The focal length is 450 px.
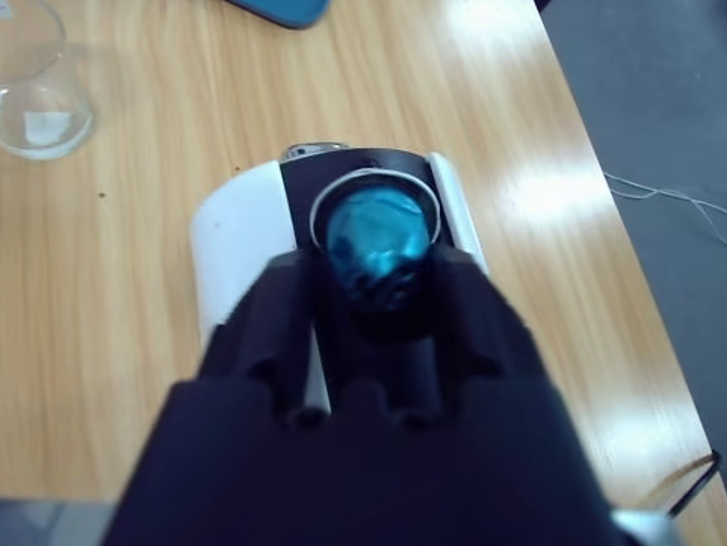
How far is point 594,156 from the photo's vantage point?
1.572 feet

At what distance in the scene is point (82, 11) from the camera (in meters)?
0.362

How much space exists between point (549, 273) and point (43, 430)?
0.407 meters

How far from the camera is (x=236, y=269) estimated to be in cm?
12.0

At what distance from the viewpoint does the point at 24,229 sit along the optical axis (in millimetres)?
302

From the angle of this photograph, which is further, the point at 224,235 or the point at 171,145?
the point at 171,145

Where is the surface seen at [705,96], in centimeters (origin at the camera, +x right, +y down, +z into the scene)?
(143.3, -74.3, 187.3)

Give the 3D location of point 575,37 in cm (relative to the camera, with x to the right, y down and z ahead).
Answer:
(82.1, -91.6, 174.5)

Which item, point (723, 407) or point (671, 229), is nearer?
point (723, 407)

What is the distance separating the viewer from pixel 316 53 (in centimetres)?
41.6

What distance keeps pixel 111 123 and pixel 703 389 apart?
68.05 inches

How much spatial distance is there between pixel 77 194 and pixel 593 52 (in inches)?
77.59

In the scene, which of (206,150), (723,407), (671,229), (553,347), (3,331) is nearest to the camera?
(3,331)

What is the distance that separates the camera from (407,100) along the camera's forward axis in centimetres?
43.0

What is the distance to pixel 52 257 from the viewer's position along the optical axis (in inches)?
11.86

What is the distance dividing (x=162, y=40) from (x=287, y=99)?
11.2 cm

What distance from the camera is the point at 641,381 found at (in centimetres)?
40.9
